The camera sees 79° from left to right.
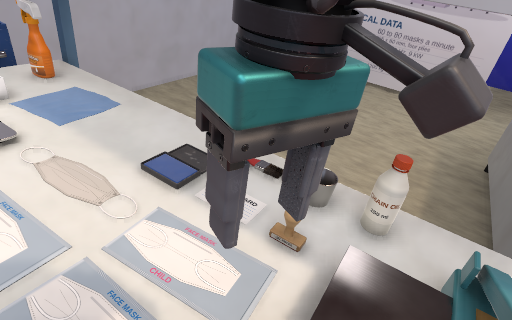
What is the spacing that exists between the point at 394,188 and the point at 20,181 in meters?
0.69

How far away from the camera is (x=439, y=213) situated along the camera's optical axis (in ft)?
7.09

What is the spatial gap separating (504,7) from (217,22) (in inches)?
156.57

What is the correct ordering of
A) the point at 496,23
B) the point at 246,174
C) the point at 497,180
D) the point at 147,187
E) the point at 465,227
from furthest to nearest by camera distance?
1. the point at 496,23
2. the point at 497,180
3. the point at 465,227
4. the point at 147,187
5. the point at 246,174

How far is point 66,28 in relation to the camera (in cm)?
112.1

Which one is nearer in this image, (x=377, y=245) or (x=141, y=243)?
(x=141, y=243)

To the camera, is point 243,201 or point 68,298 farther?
point 68,298

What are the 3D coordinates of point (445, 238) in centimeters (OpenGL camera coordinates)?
(37.9, -15.7, -62.6)

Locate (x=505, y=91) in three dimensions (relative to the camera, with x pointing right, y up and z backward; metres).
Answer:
(4.414, 1.212, -5.538)

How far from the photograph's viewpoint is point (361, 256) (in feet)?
1.55

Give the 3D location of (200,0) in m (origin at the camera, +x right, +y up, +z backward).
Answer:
(-0.623, 1.790, -3.512)

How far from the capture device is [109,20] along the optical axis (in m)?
2.71

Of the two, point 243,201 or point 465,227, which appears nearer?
point 243,201

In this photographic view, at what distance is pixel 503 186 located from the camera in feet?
6.78

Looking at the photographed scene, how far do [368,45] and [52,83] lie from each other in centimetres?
112.3

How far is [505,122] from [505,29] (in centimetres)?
117.8

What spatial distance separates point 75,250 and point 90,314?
0.12 m

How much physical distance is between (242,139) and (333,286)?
33.0 centimetres

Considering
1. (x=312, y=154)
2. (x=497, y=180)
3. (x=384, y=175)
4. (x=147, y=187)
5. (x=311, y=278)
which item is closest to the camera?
(x=312, y=154)

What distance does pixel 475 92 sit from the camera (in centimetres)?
11.6

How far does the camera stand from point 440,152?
300.5 cm

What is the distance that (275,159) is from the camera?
79.3 cm

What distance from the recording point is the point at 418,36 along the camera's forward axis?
405.8cm
